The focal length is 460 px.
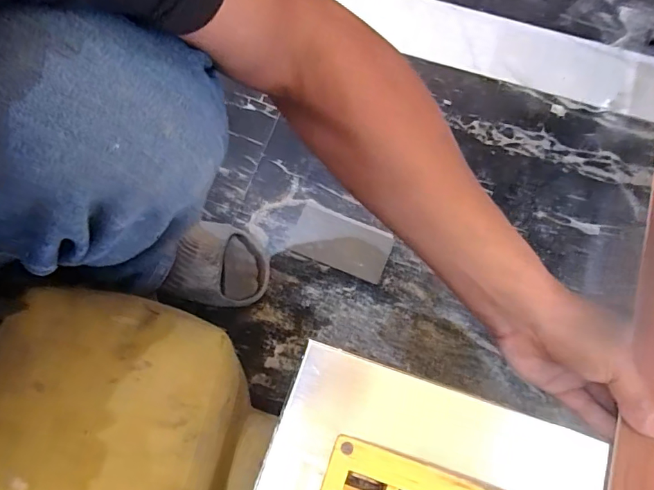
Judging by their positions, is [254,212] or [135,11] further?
[254,212]

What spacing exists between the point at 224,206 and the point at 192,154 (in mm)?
444

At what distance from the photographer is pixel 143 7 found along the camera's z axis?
21.6 centimetres

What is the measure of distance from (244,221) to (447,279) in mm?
393

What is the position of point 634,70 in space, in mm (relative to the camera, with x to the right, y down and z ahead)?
(499, -282, 734)

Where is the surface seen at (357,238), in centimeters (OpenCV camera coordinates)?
(4.4, -0.9, 66.0)

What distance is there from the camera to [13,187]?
223 millimetres

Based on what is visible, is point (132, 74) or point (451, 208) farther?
point (451, 208)

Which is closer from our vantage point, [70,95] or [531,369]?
[70,95]

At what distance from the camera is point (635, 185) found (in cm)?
68.2

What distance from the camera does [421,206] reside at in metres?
0.33

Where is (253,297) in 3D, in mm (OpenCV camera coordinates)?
(-98, 71, 633)

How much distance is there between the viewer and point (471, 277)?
0.33 meters

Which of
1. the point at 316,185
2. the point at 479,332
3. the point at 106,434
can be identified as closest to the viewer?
the point at 106,434

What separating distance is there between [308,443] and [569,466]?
0.604 feet

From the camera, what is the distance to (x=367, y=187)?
13.47 inches

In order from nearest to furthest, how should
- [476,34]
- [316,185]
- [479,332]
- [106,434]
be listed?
[106,434]
[479,332]
[316,185]
[476,34]

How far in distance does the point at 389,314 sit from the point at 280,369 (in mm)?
164

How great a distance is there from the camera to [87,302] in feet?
1.40

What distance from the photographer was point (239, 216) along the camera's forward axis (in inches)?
26.79

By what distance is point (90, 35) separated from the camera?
205 millimetres

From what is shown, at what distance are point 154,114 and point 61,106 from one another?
39 mm

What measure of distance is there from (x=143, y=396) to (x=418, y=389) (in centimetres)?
21.5
